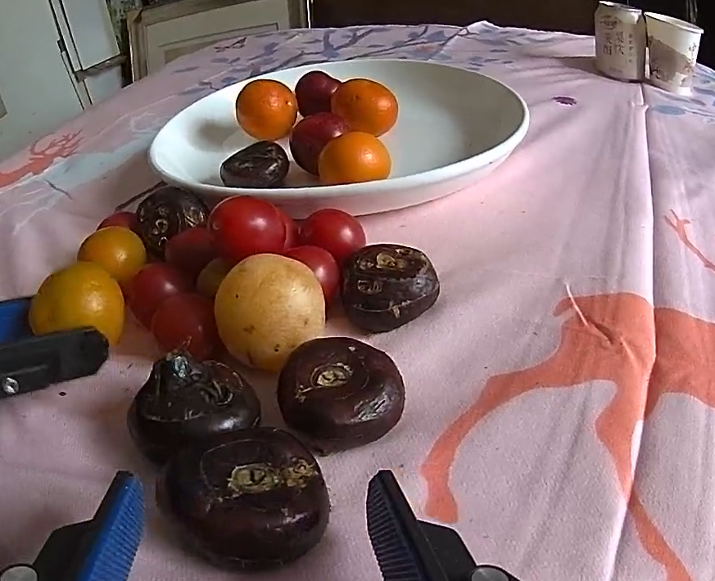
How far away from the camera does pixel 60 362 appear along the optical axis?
0.144m

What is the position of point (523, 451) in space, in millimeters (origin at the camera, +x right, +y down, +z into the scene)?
(54, 48, 148)

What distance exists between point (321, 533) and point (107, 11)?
1839mm

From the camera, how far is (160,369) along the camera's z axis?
14.9cm

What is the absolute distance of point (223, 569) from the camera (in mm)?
114

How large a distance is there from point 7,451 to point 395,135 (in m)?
0.310

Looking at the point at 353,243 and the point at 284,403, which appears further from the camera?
the point at 353,243

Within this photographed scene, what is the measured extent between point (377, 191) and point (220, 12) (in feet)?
4.689

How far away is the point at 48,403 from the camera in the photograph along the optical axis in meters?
0.171

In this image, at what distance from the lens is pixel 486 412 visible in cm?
16.3

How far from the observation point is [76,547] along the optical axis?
0.072 meters

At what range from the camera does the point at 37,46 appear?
1195 millimetres

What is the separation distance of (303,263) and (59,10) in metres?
1.627

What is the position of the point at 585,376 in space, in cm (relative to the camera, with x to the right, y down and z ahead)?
(8.5, 2.9, 17.2)

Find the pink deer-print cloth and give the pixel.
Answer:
(705,256)

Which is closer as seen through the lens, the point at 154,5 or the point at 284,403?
the point at 284,403

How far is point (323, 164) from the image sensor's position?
26.8 centimetres

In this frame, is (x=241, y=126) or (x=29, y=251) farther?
(x=241, y=126)
